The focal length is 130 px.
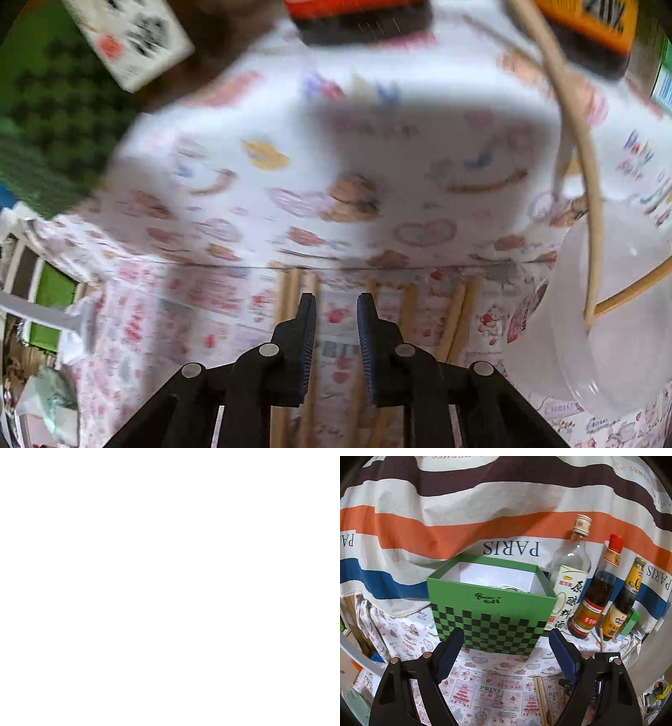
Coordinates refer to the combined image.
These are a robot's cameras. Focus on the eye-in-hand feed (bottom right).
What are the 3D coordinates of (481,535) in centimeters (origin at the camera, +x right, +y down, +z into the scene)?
(-4.3, -10.7, 21.0)

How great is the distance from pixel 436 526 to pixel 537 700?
452 mm

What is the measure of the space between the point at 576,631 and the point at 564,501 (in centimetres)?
30.4

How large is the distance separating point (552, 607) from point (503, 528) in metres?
0.165

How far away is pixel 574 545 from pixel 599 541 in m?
0.069

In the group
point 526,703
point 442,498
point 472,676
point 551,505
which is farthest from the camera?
point 472,676

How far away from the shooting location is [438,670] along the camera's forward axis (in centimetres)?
6.1

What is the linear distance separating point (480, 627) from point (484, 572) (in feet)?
0.445

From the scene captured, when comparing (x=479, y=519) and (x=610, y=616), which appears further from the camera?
(x=610, y=616)

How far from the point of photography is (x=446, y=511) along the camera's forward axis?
156 mm

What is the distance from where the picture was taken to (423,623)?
23.4cm

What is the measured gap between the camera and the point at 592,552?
197mm

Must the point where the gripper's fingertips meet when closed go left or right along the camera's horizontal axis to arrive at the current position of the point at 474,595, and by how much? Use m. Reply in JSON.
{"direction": "left", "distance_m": 0.038}

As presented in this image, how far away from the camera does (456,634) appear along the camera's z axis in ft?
0.320

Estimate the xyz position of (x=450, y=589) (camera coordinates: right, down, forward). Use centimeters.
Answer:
(-7.0, -0.6, 15.1)

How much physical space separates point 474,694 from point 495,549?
35.4 cm

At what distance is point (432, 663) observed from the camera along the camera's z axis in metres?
0.064

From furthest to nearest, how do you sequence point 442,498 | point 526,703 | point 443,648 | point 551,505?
point 526,703, point 551,505, point 442,498, point 443,648

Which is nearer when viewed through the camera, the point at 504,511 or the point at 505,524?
the point at 504,511

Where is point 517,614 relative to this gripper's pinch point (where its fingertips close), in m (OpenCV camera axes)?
(0.017, -0.008, 0.036)

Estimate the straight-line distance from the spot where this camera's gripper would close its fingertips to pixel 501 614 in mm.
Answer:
38

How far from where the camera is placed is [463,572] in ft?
0.912

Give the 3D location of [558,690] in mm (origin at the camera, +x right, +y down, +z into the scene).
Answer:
(153, 277, 267)

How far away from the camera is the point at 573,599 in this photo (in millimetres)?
215

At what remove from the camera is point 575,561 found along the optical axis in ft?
0.602

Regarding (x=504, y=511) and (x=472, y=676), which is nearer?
(x=504, y=511)

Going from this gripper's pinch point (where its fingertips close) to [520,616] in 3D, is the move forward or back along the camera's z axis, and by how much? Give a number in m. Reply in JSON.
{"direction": "forward", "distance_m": 0.037}
